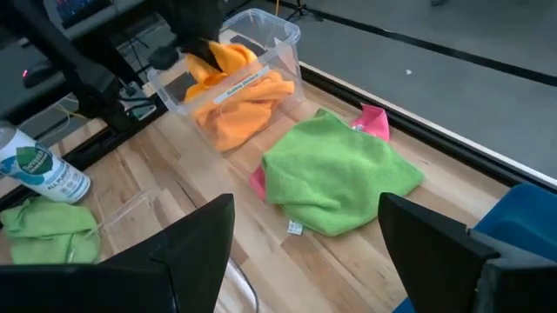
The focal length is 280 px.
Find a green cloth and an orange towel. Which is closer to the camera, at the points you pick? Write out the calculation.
Green cloth: at (332, 165), depth ≈ 42.3 cm
Orange towel: at (231, 120), depth ≈ 50.8 cm
Comparison: 42.3 < 50.8
Closer to the camera: green cloth
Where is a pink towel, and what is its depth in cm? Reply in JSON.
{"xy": [372, 123], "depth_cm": 47.9}
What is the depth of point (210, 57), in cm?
46.7
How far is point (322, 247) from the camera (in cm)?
39.8
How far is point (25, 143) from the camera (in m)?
0.490
